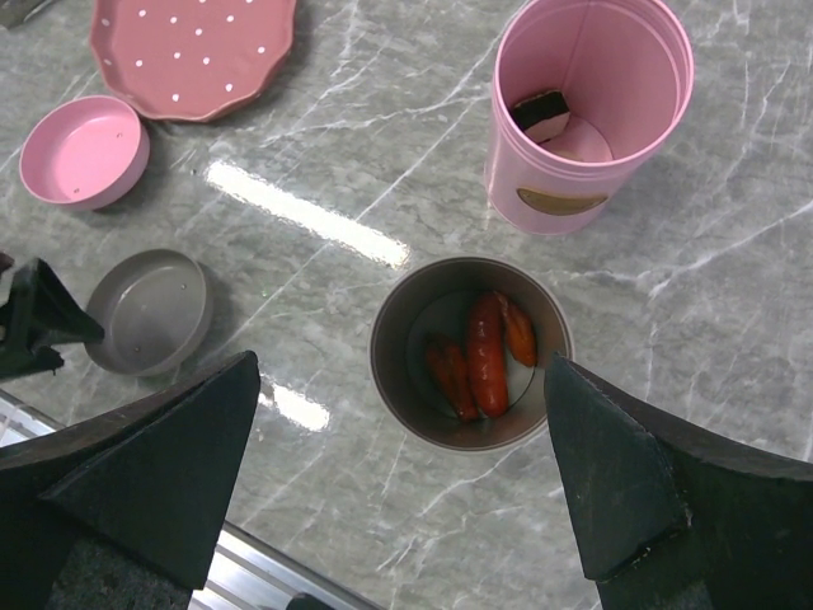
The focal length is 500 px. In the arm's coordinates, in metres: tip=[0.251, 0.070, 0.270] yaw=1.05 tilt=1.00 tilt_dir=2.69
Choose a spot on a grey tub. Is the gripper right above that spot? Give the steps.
Grey tub: at (377, 356)
Spot straight below the gripper: (450, 363)
Error right in the image ~ -0.030 m
Error up in the image ~ 0.005 m
Image right, in the arm's axes = (cos(yaw), sin(yaw)) = (cos(1.05), sin(1.05)) = (0.498, 0.867)
Image up, in the arm's axes = (-sin(yaw), cos(yaw)) = (-0.867, 0.498)
Move = error right * image right + error up * image up = -0.030 * (0.498, 0.867) + 0.005 * (-0.867, 0.498) = (-0.019, -0.024) m
Goal = tip + move = (0.251, 0.070) + (-0.019, -0.024) = (0.232, 0.046) m
Length of the move = sqrt((-0.019)**2 + (-0.024)**2) = 0.031 m
Lined up (within 0.02 m)? 0.031 >= 0.02, so no
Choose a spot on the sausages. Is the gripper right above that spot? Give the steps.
Sausages: at (485, 356)
Spot straight below the gripper: (450, 363)
Error right in the image ~ 0.027 m
Error up in the image ~ 0.005 m
Image right, in the arm's axes = (cos(yaw), sin(yaw)) = (cos(1.05), sin(1.05)) = (0.498, 0.867)
Image up, in the arm's axes = (-sin(yaw), cos(yaw)) = (-0.867, 0.498)
Move = error right * image right + error up * image up = 0.027 * (0.498, 0.867) + 0.005 * (-0.867, 0.498) = (0.009, 0.026) m
Goal = tip + move = (0.251, 0.070) + (0.009, 0.026) = (0.260, 0.096) m
Length of the move = sqrt(0.009**2 + 0.026**2) = 0.028 m
Lined up (within 0.02 m)? 0.028 >= 0.02, so no
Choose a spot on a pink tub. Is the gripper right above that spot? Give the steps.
Pink tub: at (584, 179)
Spot straight below the gripper: (450, 363)
Error right in the image ~ 0.083 m
Error up in the image ~ 0.101 m
Image right, in the arm's axes = (cos(yaw), sin(yaw)) = (cos(1.05), sin(1.05)) = (0.498, 0.867)
Image up, in the arm's axes = (-sin(yaw), cos(yaw)) = (-0.867, 0.498)
Move = error right * image right + error up * image up = 0.083 * (0.498, 0.867) + 0.101 * (-0.867, 0.498) = (-0.046, 0.122) m
Goal = tip + move = (0.251, 0.070) + (-0.046, 0.122) = (0.205, 0.192) m
Length of the move = sqrt((-0.046)**2 + 0.122**2) = 0.130 m
Lined up (within 0.02 m)? 0.130 >= 0.02, so no
